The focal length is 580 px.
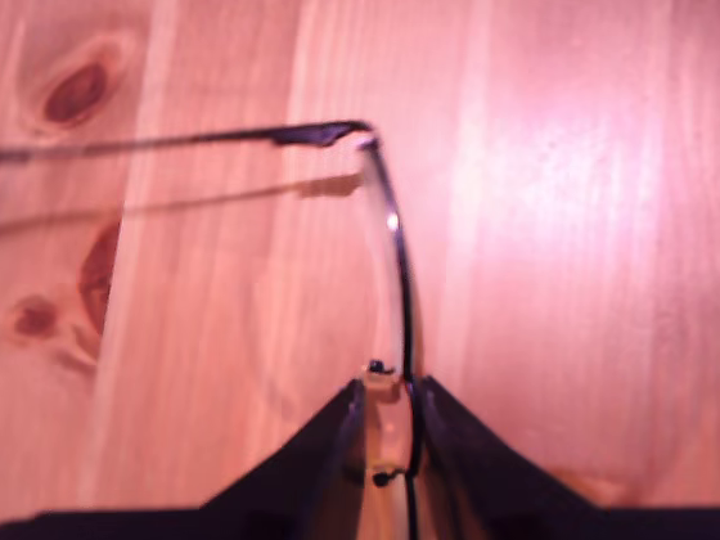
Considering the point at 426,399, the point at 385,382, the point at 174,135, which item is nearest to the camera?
the point at 426,399

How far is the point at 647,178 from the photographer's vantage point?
131 mm

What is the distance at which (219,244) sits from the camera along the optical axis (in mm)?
158

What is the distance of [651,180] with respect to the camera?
13.1 centimetres

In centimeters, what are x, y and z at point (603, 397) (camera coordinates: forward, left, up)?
(12.8, -5.4, -2.8)

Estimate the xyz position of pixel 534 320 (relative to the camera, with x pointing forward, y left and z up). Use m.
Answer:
(0.134, -0.040, -0.012)

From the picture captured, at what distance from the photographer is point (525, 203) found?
0.452 ft

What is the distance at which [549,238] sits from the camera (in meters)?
0.135

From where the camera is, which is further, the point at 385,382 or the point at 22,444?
the point at 22,444

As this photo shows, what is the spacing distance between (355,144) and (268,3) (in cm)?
4.9

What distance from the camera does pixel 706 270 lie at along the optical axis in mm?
126

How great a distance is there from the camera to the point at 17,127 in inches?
7.09

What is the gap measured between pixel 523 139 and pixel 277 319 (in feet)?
0.250

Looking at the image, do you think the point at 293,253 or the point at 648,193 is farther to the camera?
the point at 293,253

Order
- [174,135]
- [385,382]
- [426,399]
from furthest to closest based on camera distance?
[174,135] > [385,382] > [426,399]

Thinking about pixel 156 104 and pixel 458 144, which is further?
pixel 156 104

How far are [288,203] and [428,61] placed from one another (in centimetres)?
5.1

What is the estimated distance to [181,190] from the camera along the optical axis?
0.163 m

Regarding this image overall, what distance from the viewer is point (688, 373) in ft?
0.409

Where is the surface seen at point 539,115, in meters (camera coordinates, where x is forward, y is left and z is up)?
(0.139, -0.043, 0.037)

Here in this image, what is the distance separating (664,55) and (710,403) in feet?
0.257

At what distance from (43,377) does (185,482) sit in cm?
5.3

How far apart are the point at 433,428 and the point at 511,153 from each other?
0.070m
